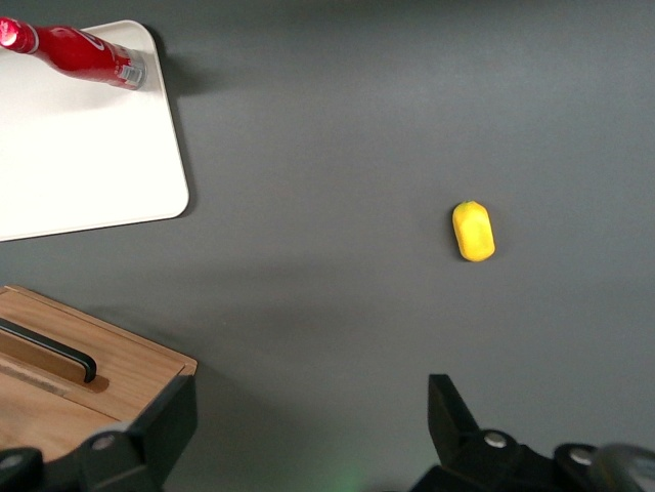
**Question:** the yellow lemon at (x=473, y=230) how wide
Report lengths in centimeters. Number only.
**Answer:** 4.7

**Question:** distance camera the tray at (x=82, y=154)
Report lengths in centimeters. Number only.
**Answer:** 57.8

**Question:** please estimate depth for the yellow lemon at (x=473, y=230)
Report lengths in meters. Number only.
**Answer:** 0.501

